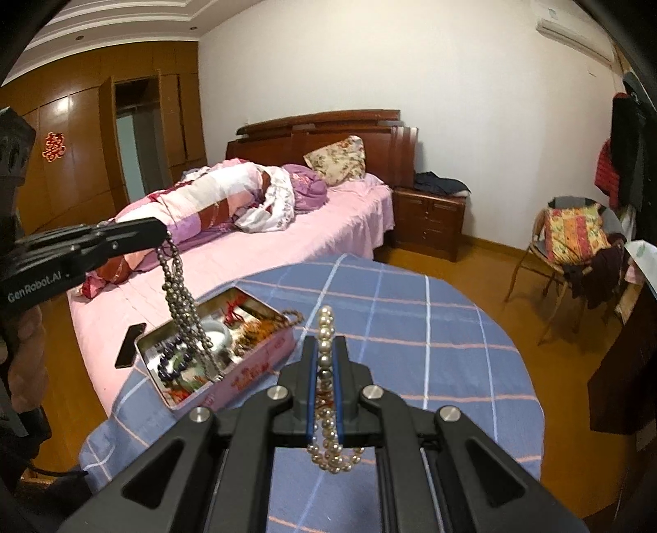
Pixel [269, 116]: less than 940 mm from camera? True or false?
False.
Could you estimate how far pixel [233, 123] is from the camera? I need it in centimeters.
240.0
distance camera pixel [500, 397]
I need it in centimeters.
22.6
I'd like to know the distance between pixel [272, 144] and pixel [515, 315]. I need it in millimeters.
2393
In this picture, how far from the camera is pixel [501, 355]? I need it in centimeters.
27.7
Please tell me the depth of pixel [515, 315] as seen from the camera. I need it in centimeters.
111.7
